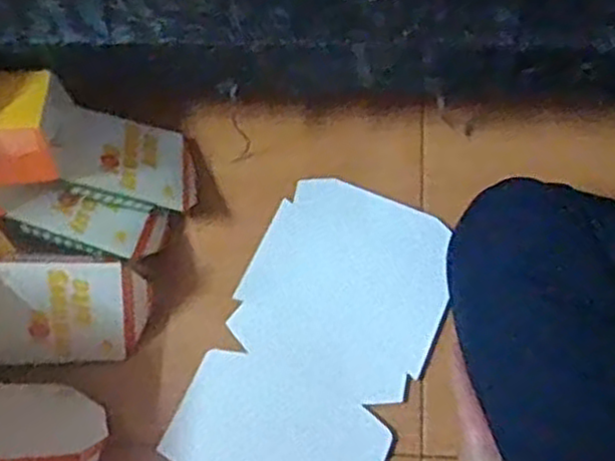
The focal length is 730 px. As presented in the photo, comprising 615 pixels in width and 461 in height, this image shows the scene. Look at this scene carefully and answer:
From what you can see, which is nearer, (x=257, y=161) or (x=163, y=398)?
(x=163, y=398)

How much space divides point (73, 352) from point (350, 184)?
287mm

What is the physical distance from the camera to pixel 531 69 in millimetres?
573

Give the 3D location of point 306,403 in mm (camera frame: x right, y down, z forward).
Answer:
(1, 146, 647)

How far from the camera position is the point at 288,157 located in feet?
2.36

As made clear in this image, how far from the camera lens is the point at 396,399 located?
633 millimetres

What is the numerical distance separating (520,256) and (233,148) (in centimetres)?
29.8

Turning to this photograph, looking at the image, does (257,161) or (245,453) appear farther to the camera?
(257,161)

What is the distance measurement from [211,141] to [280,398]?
257 millimetres

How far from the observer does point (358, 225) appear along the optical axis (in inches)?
26.97

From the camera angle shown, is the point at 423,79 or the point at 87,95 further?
the point at 87,95

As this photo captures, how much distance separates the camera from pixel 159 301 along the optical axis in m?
0.69

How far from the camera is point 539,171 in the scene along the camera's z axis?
732 millimetres

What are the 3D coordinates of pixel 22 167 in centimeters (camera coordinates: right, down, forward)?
(-22.8, -5.3, 60.2)

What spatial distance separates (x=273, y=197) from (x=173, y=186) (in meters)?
0.10

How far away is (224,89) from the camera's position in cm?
65.5

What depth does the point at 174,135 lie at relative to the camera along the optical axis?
719 millimetres

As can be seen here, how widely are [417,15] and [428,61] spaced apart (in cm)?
4.0

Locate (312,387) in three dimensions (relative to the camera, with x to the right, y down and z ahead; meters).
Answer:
(0.006, 0.133, 0.650)

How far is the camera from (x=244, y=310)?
67.9 cm

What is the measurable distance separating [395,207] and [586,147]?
205mm
